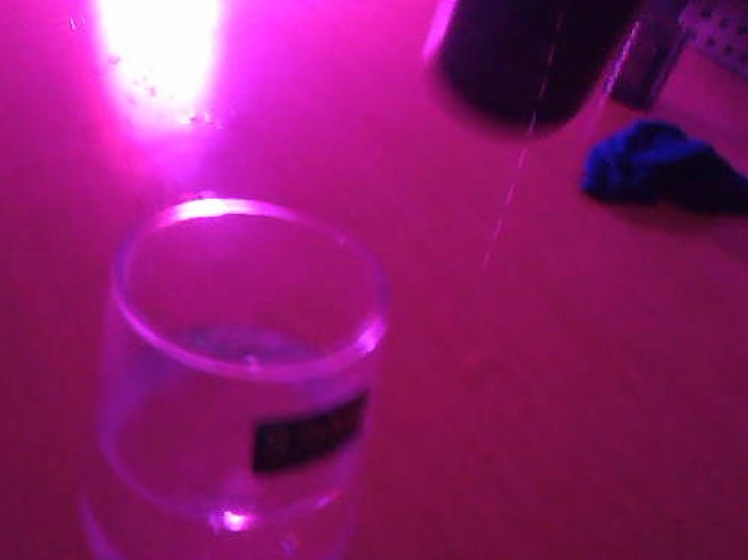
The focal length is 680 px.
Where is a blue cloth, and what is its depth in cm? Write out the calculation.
Location: (673, 167)
Edge pixels: (586, 156), (743, 174)
Size in pixels = sqrt((743 - 586)**2 + (174 - 156)**2) = 158 px
Physical size ~ 16.2 cm
Distance = focal length * physical size / size in pixels = 680 * 16.2 / 158 = 69.7 cm
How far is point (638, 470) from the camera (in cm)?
42.5
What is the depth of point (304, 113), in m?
0.681
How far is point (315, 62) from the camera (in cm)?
77.2
